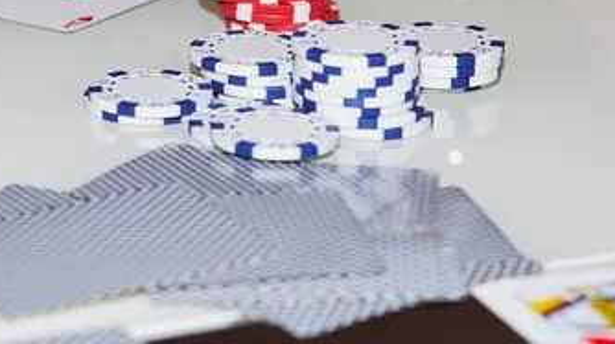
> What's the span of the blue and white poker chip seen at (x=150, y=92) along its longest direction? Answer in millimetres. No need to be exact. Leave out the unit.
40
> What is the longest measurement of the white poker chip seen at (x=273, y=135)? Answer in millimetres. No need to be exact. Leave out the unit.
38
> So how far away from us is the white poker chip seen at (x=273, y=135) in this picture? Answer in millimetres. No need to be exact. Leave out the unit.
851
